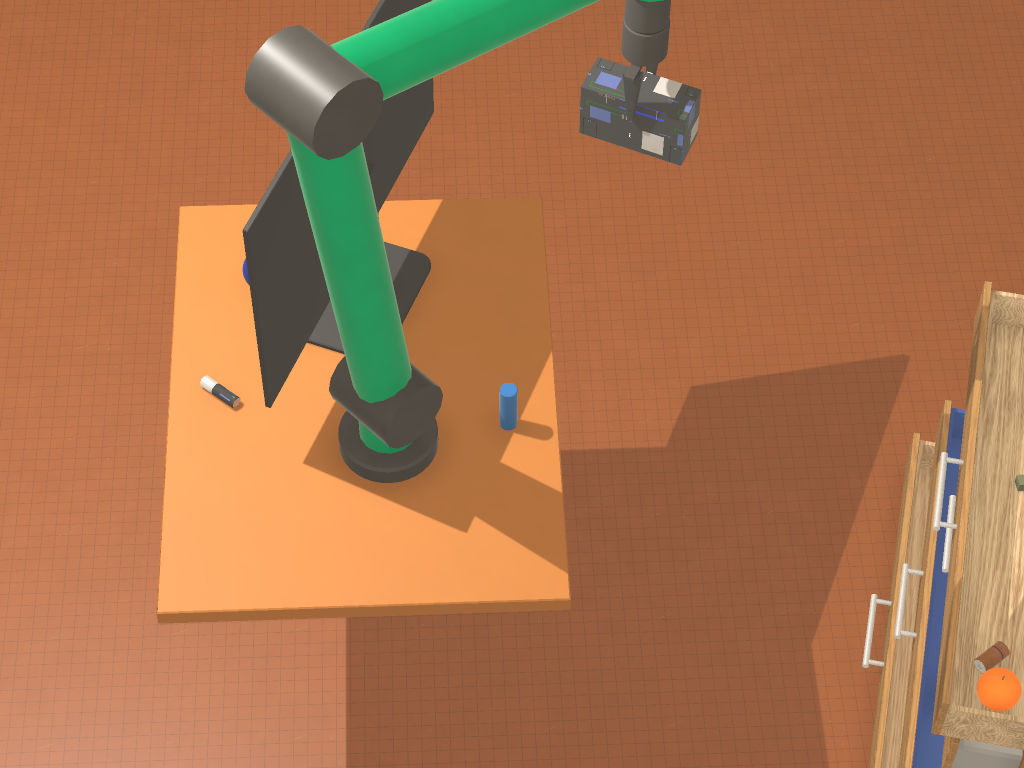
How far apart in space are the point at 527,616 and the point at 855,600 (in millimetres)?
579

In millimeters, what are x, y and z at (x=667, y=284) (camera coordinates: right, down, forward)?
(303, -194, 4376)

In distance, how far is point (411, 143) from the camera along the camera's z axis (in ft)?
11.253

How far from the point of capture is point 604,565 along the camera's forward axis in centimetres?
398.7

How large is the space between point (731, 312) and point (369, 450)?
1.323 meters

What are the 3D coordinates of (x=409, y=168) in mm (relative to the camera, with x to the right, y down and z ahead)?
(-208, -437, 4552)

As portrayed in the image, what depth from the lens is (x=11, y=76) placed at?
15.405 feet

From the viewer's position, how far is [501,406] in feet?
10.569

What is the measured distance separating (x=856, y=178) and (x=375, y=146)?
5.162ft

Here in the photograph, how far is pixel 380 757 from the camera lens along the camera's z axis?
375.5 centimetres

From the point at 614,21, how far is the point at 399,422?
76.48 inches

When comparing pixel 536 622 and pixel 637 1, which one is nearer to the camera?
pixel 637 1

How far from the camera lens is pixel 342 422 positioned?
3.224 m

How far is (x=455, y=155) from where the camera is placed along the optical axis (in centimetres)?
457.5

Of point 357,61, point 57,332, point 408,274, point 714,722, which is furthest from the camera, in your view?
point 57,332

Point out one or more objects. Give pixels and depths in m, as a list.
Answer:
- battery (220, 391): 3.277 m
- cylinder (508, 406): 3.213 m

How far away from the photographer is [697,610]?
3933 millimetres

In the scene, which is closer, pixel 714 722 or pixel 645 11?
pixel 645 11
